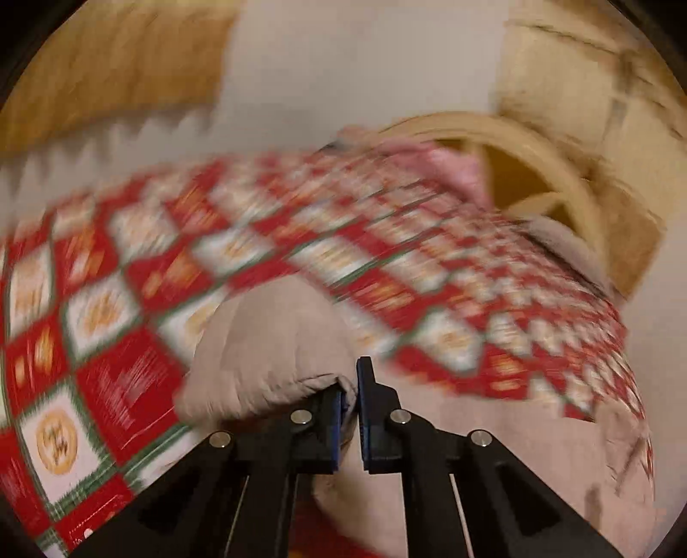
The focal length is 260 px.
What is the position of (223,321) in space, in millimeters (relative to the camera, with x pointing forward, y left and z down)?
(135, 68, 15)

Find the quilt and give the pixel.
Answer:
(107, 343)

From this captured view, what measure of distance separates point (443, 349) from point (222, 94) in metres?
1.62

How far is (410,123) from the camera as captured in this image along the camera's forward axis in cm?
136.7

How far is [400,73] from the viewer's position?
4.115ft

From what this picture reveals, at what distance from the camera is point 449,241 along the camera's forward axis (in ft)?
1.99

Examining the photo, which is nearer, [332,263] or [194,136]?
[332,263]

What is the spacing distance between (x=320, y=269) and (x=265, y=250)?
8.2 centimetres

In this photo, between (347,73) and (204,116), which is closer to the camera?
(204,116)

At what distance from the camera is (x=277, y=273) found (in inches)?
12.81

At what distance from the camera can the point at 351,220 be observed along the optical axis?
51.4 centimetres

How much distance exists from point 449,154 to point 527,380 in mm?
1429

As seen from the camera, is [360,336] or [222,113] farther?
[222,113]

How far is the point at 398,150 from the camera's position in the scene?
110.9cm

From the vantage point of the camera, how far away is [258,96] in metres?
1.21

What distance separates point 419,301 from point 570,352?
0.40m

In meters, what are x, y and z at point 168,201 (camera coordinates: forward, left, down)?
(0.389, 0.332, -0.173)

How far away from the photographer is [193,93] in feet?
2.93
